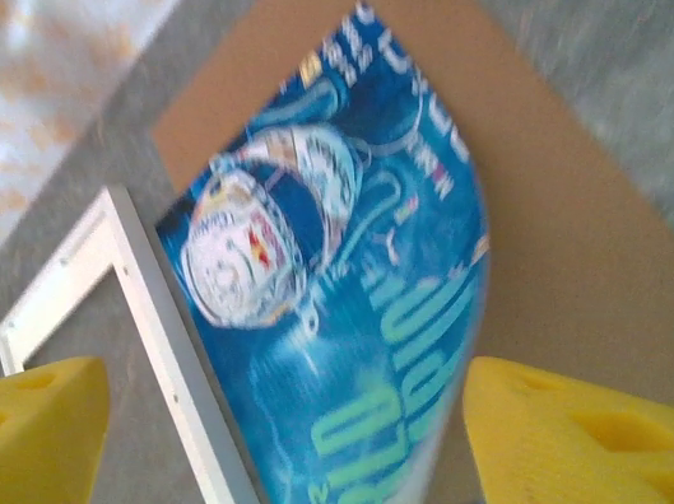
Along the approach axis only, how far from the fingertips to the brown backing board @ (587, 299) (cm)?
15.1 cm
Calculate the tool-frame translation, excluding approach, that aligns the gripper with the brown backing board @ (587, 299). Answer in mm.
Right by 167 mm, down by 99 mm
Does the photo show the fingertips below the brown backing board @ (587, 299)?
Yes
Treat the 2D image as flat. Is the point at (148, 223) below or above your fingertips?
Above
